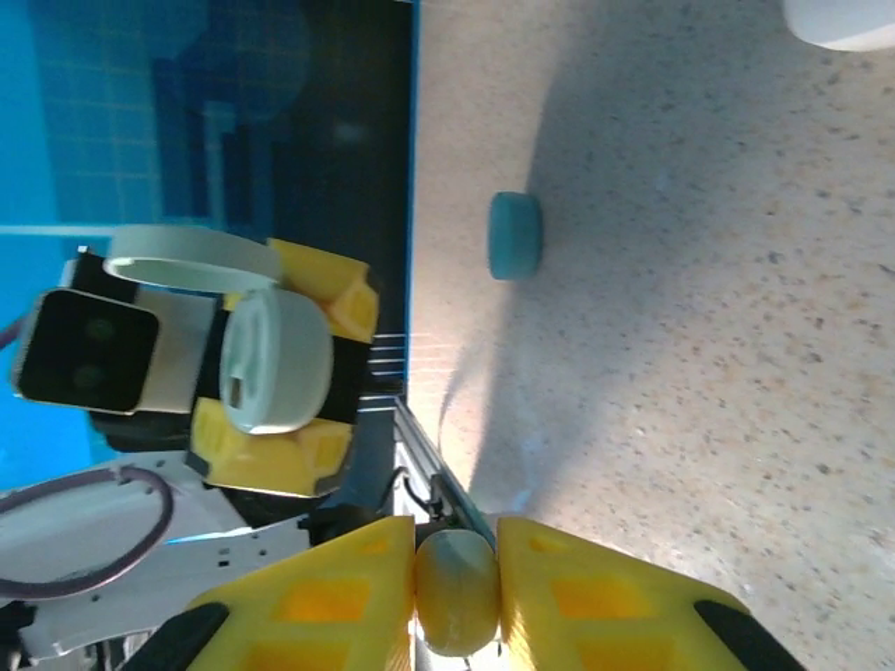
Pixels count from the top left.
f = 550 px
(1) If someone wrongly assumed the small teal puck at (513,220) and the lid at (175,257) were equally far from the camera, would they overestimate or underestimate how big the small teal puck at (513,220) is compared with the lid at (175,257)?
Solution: Underestimate
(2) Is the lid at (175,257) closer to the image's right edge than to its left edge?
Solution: No
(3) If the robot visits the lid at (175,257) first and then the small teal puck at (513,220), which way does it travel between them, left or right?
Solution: Right
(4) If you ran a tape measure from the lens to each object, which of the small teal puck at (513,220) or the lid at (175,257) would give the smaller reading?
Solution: The lid
